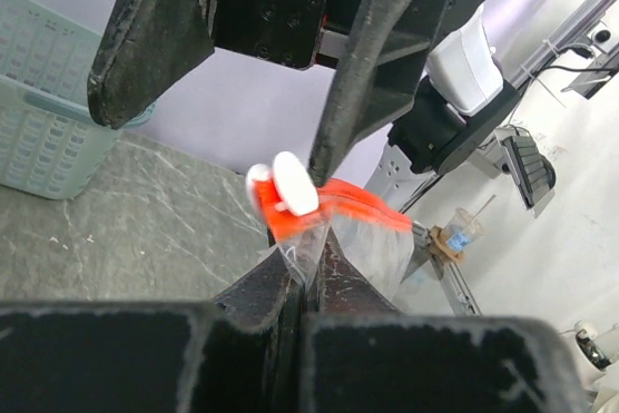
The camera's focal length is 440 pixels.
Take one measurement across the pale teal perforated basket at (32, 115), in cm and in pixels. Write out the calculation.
Physical size ≈ 25.0 cm
Edge pixels: (50, 9), (50, 198)
Apparent size = 198 - 9 = 189 px
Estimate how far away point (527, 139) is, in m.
1.014
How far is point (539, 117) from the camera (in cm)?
123.2
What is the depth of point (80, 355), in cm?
3.2
